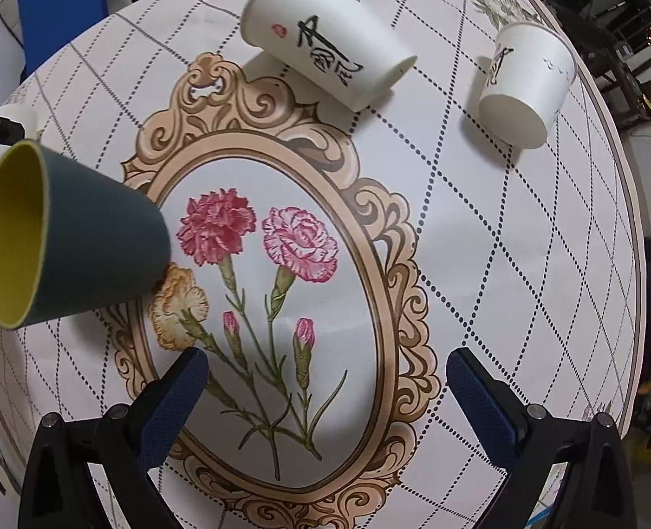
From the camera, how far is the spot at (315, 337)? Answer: 16.6 cm
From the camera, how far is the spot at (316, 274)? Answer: 16.5 cm
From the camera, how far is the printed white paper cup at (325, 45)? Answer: 11.7 cm
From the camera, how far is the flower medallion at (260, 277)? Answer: 16.5 cm
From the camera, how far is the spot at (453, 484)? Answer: 17.0 cm
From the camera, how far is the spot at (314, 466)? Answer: 16.4 cm
